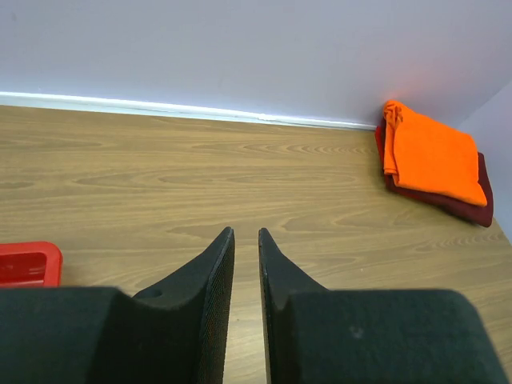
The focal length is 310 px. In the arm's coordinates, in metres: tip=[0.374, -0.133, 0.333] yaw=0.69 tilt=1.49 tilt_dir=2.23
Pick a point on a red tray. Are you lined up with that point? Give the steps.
Red tray: pixel (29, 264)
Where the gripper would land if it went straight down: (177, 345)
Gap right in the picture: about -0.178 m
Gap up in the picture: about 0.066 m
Picture right, in the arm's axes = (cos(yaw), sin(yaw)) = (cos(0.69), sin(0.69)) = (0.771, 0.637)
Picture up, in the arm's axes = (-sin(yaw), cos(yaw)) = (-0.637, 0.771)
Move = gap right * picture right + gap up * picture up = -0.178 * (0.771, 0.637) + 0.066 * (-0.637, 0.771) = (-0.179, -0.062) m
New position = tip + move = (0.374, -0.133) + (-0.179, -0.062) = (0.195, -0.195) m
Distance to move = sqrt((-0.179)^2 + (-0.062)^2) = 0.189 m
Lined up (within 0.02 m)? 0.189 >= 0.02, so no
